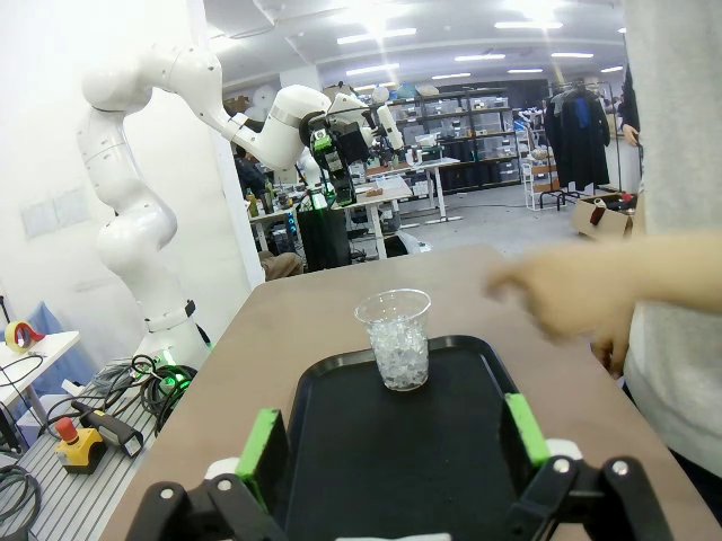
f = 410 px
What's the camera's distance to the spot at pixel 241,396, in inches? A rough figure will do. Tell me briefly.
The z-distance from the camera to the spot at pixel 241,396 is 22 in.
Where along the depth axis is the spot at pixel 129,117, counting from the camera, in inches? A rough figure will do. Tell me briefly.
The camera sees the spot at pixel 129,117 at a depth of 69 in.
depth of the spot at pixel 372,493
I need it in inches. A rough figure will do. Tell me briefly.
Seen from the camera, the spot at pixel 372,493 lies at a depth of 14 in.
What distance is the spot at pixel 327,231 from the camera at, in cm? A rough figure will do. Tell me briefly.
The range from the camera to the spot at pixel 327,231 is 326 cm.
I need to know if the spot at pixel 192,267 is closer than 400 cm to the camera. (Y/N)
Y
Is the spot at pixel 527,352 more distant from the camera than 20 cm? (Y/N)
Y
